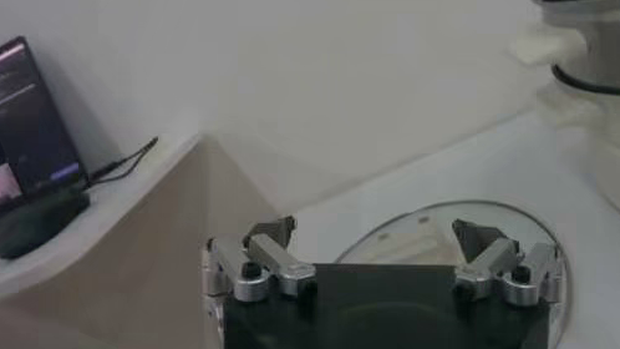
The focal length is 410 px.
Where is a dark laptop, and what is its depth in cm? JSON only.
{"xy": [21, 163], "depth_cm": 65.0}
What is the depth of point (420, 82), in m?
0.654
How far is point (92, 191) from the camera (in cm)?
56.4
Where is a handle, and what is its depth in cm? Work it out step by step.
Location: (547, 44)
Edges: (509, 47), (583, 40)
Apparent span = √((583 - 509)² + (47 - 40)²) = 74 px
Physical span ≈ 6.1 cm
Depth = focal length · physical span / apparent span = 410 · 6.1 / 74 = 33.8 cm
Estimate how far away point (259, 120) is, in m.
0.681
